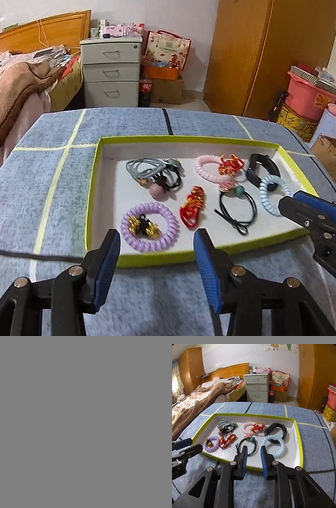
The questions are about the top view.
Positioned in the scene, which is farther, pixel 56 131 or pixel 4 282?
pixel 56 131

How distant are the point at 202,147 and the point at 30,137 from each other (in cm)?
27.5

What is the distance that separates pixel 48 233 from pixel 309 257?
0.973 feet

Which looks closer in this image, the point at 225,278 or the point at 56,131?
the point at 225,278

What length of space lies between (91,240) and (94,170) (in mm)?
74

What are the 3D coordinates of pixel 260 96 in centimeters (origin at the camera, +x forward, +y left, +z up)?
(98.2, -54.2, 42.3)

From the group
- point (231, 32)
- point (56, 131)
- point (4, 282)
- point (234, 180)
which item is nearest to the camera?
point (4, 282)

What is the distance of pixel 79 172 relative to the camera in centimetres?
22.1

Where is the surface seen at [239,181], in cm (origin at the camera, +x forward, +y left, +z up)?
(24.7, -9.6, -1.6)

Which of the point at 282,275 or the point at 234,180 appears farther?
the point at 234,180

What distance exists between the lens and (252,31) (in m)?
0.81

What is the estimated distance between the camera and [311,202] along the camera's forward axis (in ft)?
0.47

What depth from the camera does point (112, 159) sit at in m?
0.24

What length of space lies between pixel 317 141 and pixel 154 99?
4.183ft

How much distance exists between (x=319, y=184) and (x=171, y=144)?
0.923 ft

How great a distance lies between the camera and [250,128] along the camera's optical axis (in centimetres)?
37.0

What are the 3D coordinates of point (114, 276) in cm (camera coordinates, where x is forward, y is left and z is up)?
(13.8, 4.4, -9.0)

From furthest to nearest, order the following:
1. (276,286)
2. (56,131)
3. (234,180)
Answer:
(56,131)
(234,180)
(276,286)

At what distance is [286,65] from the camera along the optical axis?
0.83 meters

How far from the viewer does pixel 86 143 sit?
0.26 metres

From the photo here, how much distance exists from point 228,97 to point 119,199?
49.00 inches

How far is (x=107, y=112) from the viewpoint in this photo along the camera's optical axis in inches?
13.36

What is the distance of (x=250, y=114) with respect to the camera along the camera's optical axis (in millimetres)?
1070
